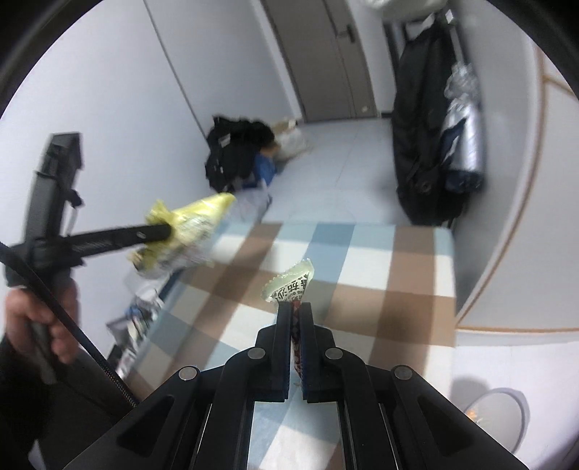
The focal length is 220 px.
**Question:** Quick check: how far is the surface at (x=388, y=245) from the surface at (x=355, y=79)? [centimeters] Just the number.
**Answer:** 219.6

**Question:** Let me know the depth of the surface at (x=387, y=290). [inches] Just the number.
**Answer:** 9.8

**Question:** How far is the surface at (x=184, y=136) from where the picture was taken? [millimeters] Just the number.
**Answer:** 1038

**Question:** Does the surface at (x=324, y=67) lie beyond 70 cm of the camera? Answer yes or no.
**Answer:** Yes

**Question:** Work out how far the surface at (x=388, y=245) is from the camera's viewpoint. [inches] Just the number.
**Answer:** 11.5

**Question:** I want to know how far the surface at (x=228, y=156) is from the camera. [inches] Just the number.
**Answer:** 42.0

